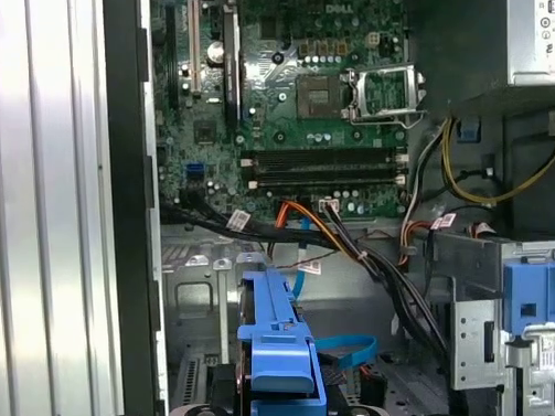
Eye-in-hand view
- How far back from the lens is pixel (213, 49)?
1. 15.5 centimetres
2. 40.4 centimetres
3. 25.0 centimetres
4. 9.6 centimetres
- 2
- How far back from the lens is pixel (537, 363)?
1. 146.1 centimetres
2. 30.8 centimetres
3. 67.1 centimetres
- 2
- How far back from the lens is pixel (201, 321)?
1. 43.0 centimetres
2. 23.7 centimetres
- 1
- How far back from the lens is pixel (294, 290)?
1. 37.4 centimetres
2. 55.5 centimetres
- 1
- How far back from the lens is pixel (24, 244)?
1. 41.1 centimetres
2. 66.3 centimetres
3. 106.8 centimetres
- 1
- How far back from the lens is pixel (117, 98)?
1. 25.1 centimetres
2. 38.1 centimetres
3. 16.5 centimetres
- 1
